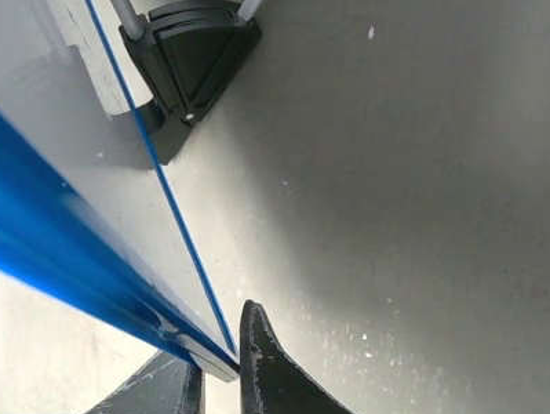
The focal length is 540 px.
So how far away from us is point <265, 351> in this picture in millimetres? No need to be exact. 114 mm
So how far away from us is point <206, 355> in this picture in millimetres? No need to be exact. 107 mm
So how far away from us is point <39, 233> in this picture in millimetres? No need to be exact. 60 mm
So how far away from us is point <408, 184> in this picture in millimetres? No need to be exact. 138 mm
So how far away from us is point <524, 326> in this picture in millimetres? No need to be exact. 121 mm
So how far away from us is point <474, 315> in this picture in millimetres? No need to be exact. 129 mm
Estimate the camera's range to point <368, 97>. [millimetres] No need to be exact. 144 mm
